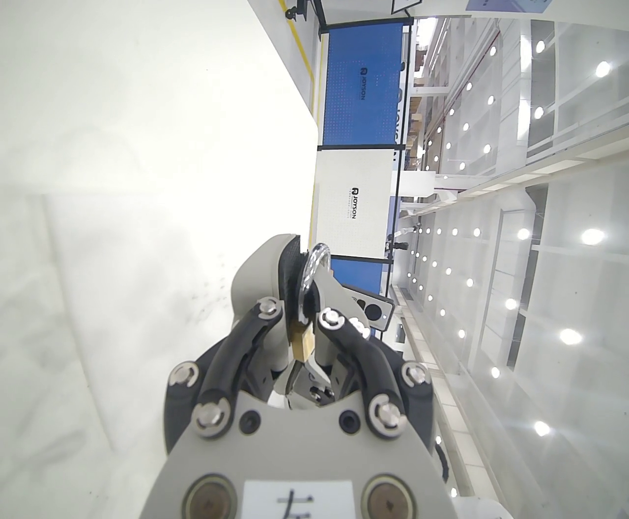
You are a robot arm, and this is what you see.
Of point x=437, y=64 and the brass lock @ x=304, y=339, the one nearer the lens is the brass lock @ x=304, y=339.
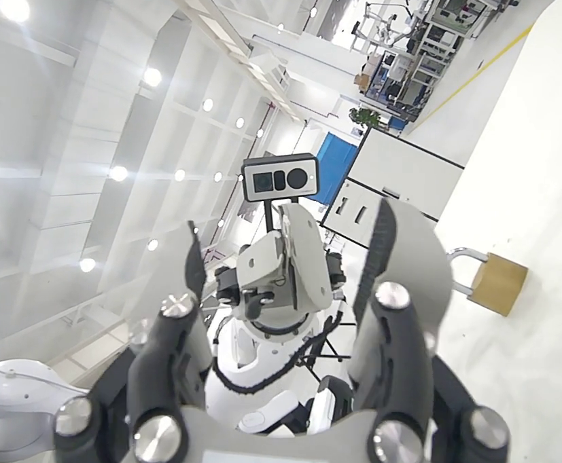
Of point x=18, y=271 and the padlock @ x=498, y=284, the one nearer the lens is the padlock @ x=498, y=284.
